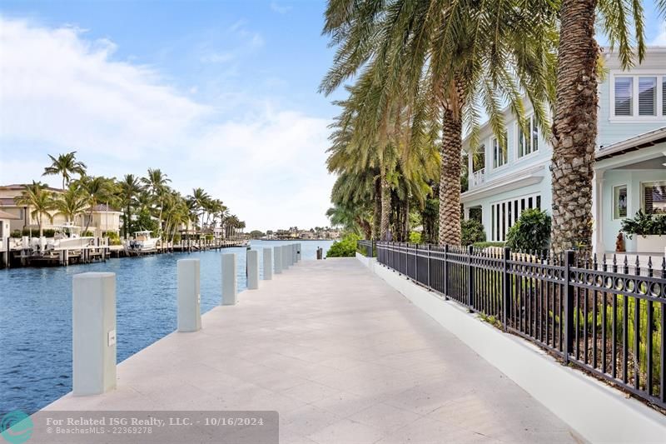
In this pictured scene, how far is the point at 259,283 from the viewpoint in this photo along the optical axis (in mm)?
16062

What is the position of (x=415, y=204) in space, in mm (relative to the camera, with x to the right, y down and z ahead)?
(6322, -1334, 34688)

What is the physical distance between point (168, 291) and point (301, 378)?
2561 cm

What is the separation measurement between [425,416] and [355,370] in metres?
1.59

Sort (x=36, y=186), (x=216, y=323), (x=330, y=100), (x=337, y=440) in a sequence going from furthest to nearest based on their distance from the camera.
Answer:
1. (x=36, y=186)
2. (x=330, y=100)
3. (x=216, y=323)
4. (x=337, y=440)

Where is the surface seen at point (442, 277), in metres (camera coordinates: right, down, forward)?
(2.26, 1.15, 9.38)

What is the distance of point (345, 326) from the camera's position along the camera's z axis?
8586 millimetres

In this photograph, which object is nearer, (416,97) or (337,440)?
(337,440)

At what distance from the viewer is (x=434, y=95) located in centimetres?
1093

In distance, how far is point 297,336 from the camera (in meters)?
7.75

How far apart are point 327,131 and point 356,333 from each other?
2332 cm

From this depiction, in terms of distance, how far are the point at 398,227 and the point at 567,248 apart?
27.7m

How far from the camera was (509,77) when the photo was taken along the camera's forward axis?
43.9 feet

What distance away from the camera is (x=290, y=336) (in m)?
7.68

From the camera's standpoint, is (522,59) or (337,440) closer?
(337,440)

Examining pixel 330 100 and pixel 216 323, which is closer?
pixel 216 323

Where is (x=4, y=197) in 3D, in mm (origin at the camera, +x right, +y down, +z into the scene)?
(-52523, -3861, 72688)

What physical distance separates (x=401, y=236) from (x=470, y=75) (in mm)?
22075

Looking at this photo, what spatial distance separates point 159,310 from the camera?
67.8ft

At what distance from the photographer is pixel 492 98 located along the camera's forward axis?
556 inches

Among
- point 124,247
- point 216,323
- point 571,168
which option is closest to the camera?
point 571,168

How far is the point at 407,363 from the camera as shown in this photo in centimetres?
607

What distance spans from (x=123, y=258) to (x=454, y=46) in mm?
73391
